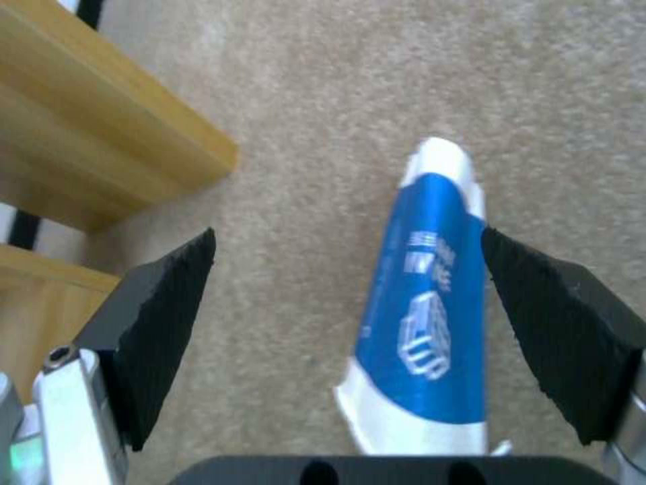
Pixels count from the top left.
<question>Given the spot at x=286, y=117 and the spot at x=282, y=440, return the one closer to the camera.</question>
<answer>the spot at x=282, y=440</answer>
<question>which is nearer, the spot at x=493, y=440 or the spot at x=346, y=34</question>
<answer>the spot at x=493, y=440</answer>
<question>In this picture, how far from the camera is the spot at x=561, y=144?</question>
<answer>approximately 0.191 m</answer>
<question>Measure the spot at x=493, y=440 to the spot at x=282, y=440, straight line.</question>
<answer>approximately 0.153 m</answer>
